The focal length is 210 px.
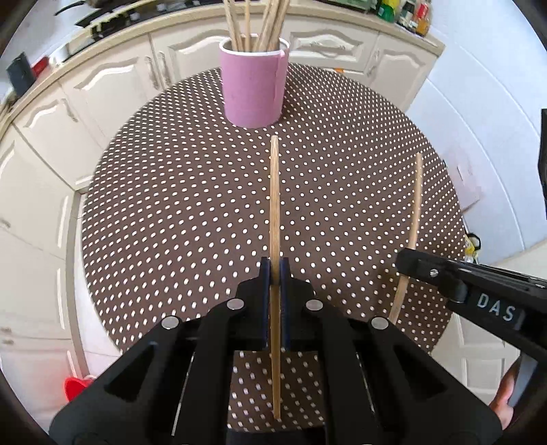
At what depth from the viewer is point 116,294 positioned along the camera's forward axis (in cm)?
15.5

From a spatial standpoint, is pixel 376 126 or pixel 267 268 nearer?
pixel 267 268

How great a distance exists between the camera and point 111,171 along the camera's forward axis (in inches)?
8.43

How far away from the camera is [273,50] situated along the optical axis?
0.652 feet

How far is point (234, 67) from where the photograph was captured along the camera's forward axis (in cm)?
18.1

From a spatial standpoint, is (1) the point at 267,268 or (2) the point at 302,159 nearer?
(1) the point at 267,268

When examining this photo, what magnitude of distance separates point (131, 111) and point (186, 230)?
0.735m

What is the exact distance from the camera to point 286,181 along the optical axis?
0.732 feet

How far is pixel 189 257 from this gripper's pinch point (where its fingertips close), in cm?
9.3

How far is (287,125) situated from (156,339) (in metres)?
0.265

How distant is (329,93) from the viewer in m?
0.307

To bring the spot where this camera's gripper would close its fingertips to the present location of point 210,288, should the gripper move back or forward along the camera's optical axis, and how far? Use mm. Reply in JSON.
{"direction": "forward", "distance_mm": 40}

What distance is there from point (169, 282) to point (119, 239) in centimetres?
8.0

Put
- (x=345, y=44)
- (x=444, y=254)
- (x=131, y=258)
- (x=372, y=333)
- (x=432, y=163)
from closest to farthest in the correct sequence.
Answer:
(x=372, y=333)
(x=131, y=258)
(x=444, y=254)
(x=432, y=163)
(x=345, y=44)

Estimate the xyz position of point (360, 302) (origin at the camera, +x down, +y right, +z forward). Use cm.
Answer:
(8.6, 8.1, 17.4)

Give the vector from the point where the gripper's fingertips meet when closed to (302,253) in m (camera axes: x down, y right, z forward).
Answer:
(0.004, 0.026, 0.061)

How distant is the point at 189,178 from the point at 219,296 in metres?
0.129

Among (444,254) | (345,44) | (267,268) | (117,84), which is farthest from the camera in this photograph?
(345,44)

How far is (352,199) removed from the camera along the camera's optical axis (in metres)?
0.220

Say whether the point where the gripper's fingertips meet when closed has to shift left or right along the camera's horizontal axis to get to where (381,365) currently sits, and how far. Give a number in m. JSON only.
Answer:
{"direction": "right", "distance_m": 0.033}

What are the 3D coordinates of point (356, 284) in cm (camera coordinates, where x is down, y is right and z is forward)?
(6.9, 7.8, 18.2)

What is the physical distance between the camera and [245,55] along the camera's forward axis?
0.546 ft

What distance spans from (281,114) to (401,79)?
2.926 feet

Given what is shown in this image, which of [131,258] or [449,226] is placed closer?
[131,258]

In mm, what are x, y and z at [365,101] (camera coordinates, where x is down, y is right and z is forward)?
(-194, 160, 311)

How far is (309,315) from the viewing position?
72mm

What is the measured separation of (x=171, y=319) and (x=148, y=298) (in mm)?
132
